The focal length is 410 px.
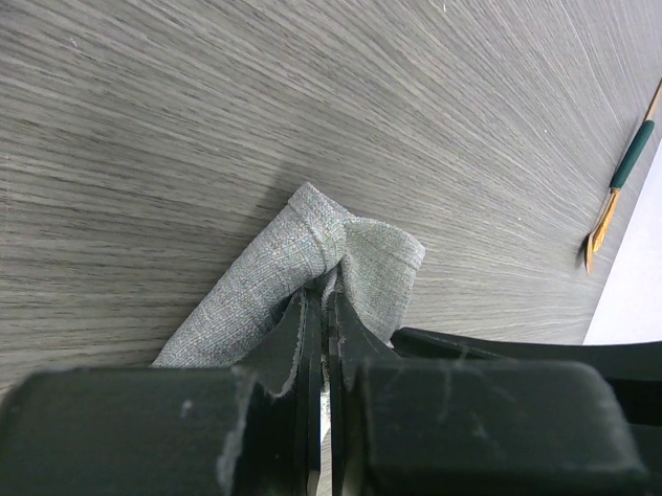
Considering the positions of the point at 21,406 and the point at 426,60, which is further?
the point at 426,60

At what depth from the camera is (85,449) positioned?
3.0 cm

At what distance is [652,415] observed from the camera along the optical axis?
4.12 inches

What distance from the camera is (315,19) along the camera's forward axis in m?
0.14

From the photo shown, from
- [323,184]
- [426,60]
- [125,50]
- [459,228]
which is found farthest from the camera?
[459,228]

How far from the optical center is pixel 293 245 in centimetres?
13.2

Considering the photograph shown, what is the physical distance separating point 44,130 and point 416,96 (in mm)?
141

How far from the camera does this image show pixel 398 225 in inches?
7.83

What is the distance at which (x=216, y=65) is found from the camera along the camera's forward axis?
0.12m

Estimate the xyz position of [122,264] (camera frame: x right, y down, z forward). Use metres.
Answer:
(-0.058, 0.005, 0.114)

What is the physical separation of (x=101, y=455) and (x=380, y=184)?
0.533ft

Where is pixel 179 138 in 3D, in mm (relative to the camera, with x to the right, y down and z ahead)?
(-42, -31, 115)

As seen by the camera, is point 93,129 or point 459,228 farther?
point 459,228

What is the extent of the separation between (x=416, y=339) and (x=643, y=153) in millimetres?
586

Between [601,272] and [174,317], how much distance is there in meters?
0.61

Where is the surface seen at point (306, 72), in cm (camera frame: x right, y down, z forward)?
(-0.8, -5.9, 13.8)

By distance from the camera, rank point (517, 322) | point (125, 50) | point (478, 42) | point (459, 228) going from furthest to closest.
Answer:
point (517, 322), point (459, 228), point (478, 42), point (125, 50)

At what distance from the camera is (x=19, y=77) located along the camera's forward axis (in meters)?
0.09

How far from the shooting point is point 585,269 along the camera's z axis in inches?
19.32

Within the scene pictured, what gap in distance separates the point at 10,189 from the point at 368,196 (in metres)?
0.12

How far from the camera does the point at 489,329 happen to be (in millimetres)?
324

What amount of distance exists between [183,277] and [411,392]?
0.11 meters

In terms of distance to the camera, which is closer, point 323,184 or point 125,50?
point 125,50
